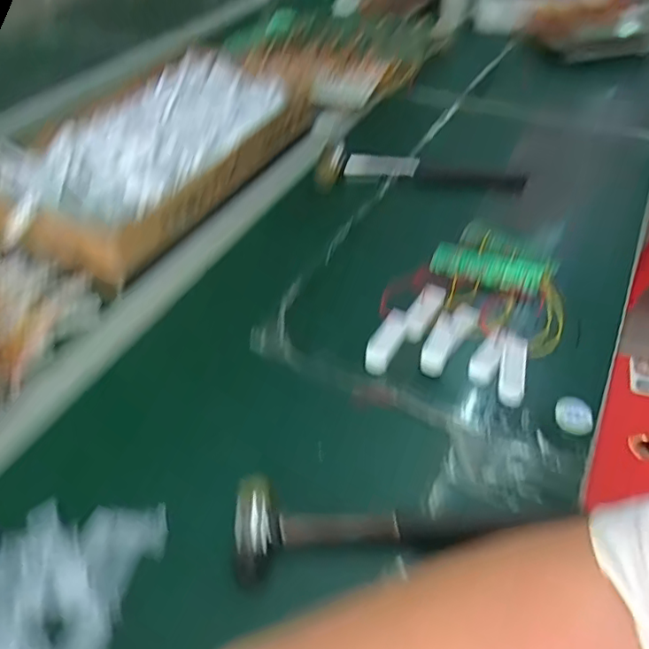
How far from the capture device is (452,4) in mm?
1120

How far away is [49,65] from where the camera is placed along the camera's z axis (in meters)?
1.090

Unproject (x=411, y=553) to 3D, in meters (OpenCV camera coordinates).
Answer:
(0.057, 0.152, 0.378)

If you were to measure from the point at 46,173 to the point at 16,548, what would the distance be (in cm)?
45.4

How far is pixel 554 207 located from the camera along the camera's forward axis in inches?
42.34

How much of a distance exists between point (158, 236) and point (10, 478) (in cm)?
28.0

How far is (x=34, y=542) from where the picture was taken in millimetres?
377

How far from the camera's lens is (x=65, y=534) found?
0.379 meters

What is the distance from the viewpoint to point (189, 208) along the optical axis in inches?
24.86

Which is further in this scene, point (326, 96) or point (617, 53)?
point (617, 53)

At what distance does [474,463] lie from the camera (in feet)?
1.403

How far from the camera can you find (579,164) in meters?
0.925

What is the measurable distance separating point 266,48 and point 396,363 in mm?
655

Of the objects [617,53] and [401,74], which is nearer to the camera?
[401,74]

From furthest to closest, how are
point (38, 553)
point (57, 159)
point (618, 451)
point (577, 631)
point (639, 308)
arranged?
1. point (639, 308)
2. point (618, 451)
3. point (57, 159)
4. point (38, 553)
5. point (577, 631)

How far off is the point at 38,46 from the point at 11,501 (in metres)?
1.080

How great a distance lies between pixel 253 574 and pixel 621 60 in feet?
3.506

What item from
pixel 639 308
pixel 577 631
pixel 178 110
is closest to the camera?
pixel 577 631

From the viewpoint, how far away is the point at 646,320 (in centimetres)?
147.8

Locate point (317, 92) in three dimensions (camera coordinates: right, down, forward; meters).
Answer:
(-0.011, -0.343, 0.871)

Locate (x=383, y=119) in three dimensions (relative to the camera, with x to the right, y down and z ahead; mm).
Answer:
(103, -355, 1018)

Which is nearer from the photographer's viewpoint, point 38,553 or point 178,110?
point 38,553

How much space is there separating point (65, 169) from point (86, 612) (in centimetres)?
51.6
